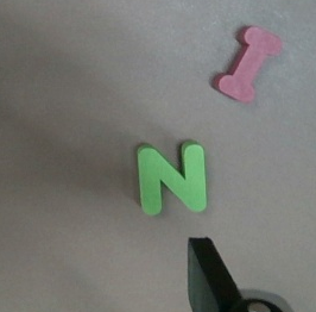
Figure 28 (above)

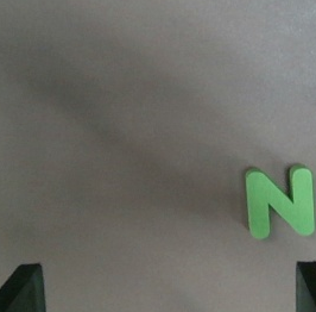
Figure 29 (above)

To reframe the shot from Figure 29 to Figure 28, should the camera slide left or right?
Right
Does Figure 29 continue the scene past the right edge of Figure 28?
No
